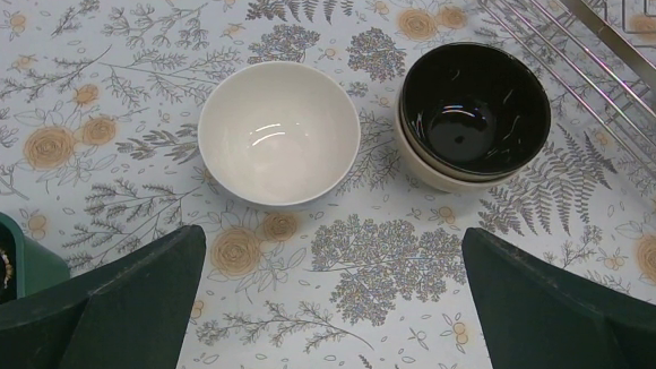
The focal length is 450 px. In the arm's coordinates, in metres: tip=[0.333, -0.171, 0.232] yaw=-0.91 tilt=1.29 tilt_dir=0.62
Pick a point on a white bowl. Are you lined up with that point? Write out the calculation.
White bowl: at (279, 129)
Spot straight below the gripper: (301, 316)
Gap right in the picture ≈ -0.024 m
Gap up in the picture ≈ 0.145 m
Picture right, in the arm's axes = (cos(yaw), sin(yaw)) = (cos(-0.91), sin(-0.91)) = (0.614, -0.790)
Picture up, in the arm's axes = (-sin(yaw), cos(yaw)) = (0.790, 0.614)
Move = gap right × picture right + gap up × picture up = -0.024 × (0.614, -0.790) + 0.145 × (0.790, 0.614) = (0.100, 0.108) m
Goal = tip + move = (0.333, -0.171) + (0.100, 0.108) = (0.433, -0.063) m
Length of the move = √(0.100² + 0.108²) = 0.147 m
Lined up (within 0.02 m)? 0.147 ≥ 0.02, so no
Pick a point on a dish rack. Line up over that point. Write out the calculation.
Dish rack: at (629, 49)
Spot straight below the gripper: (301, 316)
Gap right in the picture ≈ 0.231 m
Gap up in the picture ≈ 0.180 m
Picture right, in the arm's axes = (cos(yaw), sin(yaw)) = (cos(-0.91), sin(-0.91)) = (0.614, -0.790)
Picture up, in the arm's axes = (-sin(yaw), cos(yaw)) = (0.790, 0.614)
Move = gap right × picture right + gap up × picture up = 0.231 × (0.614, -0.790) + 0.180 × (0.790, 0.614) = (0.284, -0.072) m
Goal = tip + move = (0.333, -0.171) + (0.284, -0.072) = (0.617, -0.243) m
Length of the move = √(0.284² + (-0.072)²) = 0.293 m
Already lined up (within 0.02 m)? 0.293 ≥ 0.02, so no
